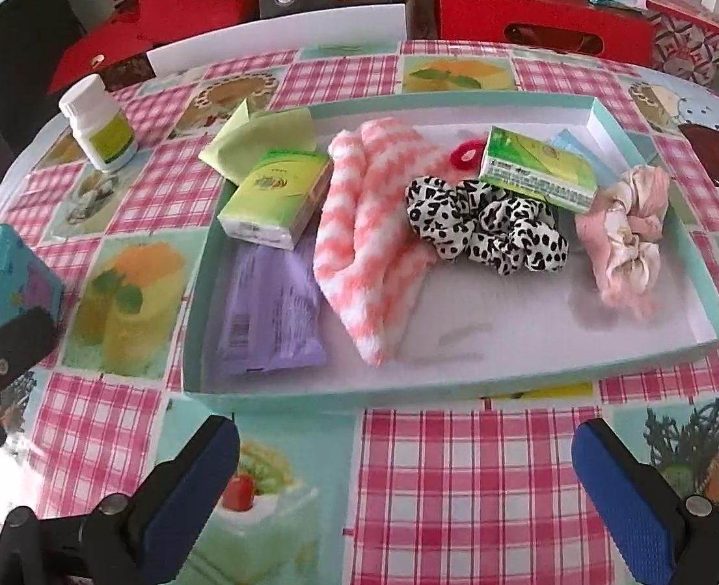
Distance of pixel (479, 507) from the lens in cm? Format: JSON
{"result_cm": 15.7}
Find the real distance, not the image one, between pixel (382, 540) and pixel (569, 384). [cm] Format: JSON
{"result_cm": 12.1}
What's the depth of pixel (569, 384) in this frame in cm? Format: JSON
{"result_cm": 18.2}
